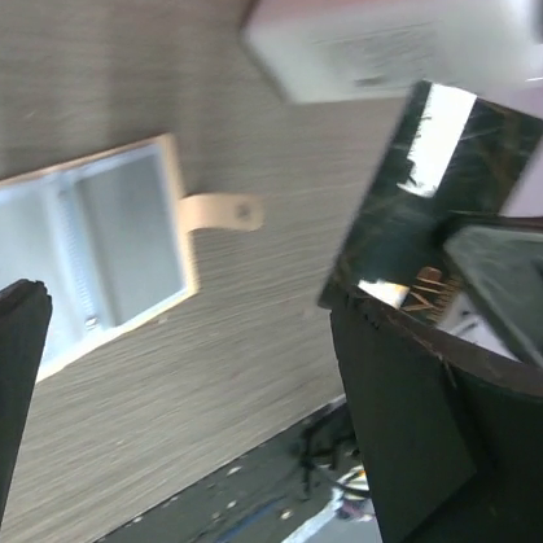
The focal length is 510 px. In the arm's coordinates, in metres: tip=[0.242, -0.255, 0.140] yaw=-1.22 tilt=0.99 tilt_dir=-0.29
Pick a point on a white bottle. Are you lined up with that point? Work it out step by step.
White bottle: pixel (467, 11)
Where the gripper would land, going straight down: (7, 244)
Error right in the image ≈ 0.165 m
Error up in the image ≈ 0.109 m
Image right, in the arm's axes = (cos(yaw), sin(yaw)) = (cos(-1.22), sin(-1.22)) = (0.344, -0.939)
Image up, in the arm's axes = (-sin(yaw), cos(yaw)) = (0.939, 0.344)
Move = error right × image right + error up × image up = 0.165 × (0.344, -0.939) + 0.109 × (0.939, 0.344) = (0.159, -0.117) m
New position = tip + move = (0.242, -0.255) + (0.159, -0.117) = (0.401, -0.372) m
Length of the move = √(0.159² + (-0.117)²) = 0.197 m
Lined up (within 0.02 m)? 0.197 ≥ 0.02, so no
